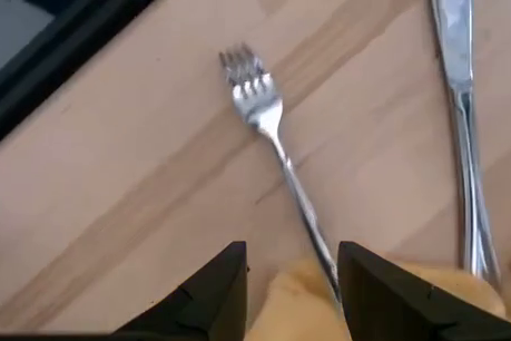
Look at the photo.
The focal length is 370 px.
Q: The arm nudges the fork at column 281, row 157 directly toward the longer utensil at column 464, row 123. In which image direction does the fork at column 281, row 157 move, left or right?
A: right
Q: If the camera had to dodge the longer utensil at column 464, row 123, which way should it dodge, left or right?
A: left
